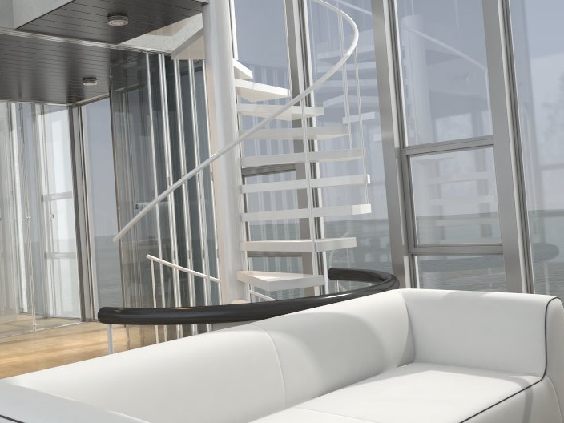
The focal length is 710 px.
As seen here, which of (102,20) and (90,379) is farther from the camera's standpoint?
(102,20)

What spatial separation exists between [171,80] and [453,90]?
254 cm

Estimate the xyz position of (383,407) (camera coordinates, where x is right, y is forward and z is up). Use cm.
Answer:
(40, 290, -78)

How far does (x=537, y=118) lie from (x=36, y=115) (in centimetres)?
573

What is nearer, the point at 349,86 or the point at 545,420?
the point at 545,420

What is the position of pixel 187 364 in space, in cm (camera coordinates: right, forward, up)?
(-36, 269, -58)

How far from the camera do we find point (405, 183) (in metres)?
5.60

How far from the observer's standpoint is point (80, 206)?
8.63 metres

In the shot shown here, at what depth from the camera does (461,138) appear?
17.4 ft

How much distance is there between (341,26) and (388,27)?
0.43 meters

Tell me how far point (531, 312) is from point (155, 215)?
3597 millimetres

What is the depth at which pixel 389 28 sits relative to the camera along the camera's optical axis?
5604 millimetres

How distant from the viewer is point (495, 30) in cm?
496

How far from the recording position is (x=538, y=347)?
3.36 m

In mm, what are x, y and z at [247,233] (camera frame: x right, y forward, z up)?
(-329, 6829, -211)

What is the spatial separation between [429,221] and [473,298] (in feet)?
6.27

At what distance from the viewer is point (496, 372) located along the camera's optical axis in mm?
3383

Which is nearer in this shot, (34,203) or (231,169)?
(231,169)

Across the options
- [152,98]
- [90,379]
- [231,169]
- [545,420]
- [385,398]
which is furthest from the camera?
[152,98]

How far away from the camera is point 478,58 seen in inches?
204

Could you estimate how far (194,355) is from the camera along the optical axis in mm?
2742

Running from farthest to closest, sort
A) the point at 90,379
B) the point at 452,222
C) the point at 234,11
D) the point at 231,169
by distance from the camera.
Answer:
the point at 234,11 → the point at 452,222 → the point at 231,169 → the point at 90,379

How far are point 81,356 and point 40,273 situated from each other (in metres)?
2.11
